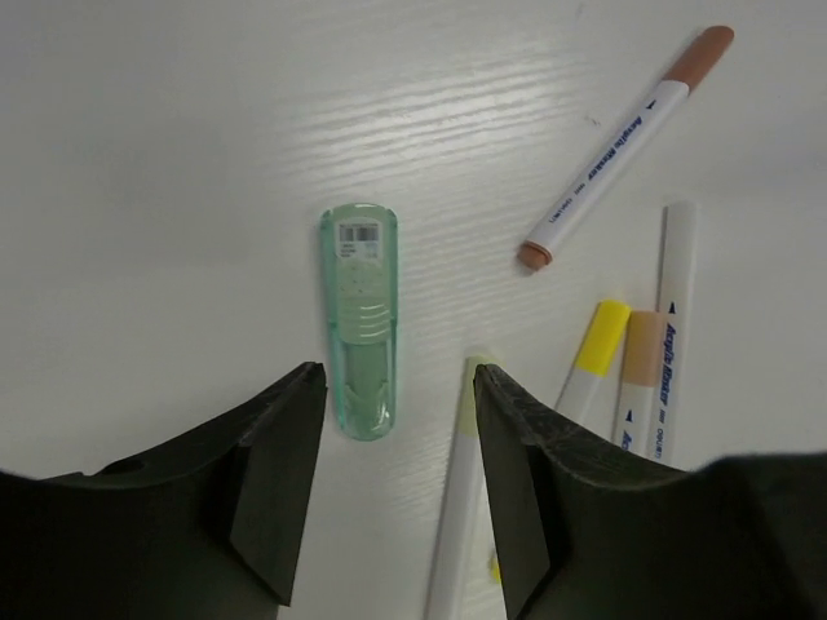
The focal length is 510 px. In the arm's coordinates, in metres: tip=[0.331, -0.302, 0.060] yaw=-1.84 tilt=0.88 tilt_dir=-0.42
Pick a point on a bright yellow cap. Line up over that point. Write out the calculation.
Bright yellow cap: pixel (604, 335)
Spot straight below the gripper: (385, 361)
Gap right in the picture: about 0.086 m
Gap up in the picture: about 0.007 m
Picture right, in the arm's axes = (cos(yaw), sin(yaw)) = (cos(-1.84), sin(-1.84)) = (-0.266, -0.964)
Picture up, in the arm's axes = (-sin(yaw), cos(yaw)) = (0.964, -0.266)
Move = gap right * picture right + gap up * picture up = 0.086 * (-0.266, -0.964) + 0.007 * (0.964, -0.266) = (-0.016, -0.085) m
Goal = tip + move = (0.331, -0.302) + (-0.016, -0.085) = (0.315, -0.387) m
Distance to move = sqrt((-0.016)^2 + (-0.085)^2) = 0.086 m
Already lined up (within 0.02 m)? 0.086 >= 0.02, so no
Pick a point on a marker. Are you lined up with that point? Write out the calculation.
Marker: pixel (707, 48)
Spot straight below the gripper: (385, 361)
Gap right in the picture: about 0.127 m
Gap up in the picture: about 0.120 m
Picture right, in the arm's axes = (cos(yaw), sin(yaw)) = (cos(-1.84), sin(-1.84)) = (-0.266, -0.964)
Picture up, in the arm's axes = (-sin(yaw), cos(yaw)) = (0.964, -0.266)
Move = gap right * picture right + gap up * picture up = 0.127 * (-0.266, -0.964) + 0.120 * (0.964, -0.266) = (0.082, -0.154) m
Goal = tip + move = (0.331, -0.302) + (0.082, -0.154) = (0.413, -0.456) m
Distance to move = sqrt(0.082^2 + (-0.154)^2) = 0.174 m
Lined up (within 0.02 m)? 0.174 >= 0.02, so no
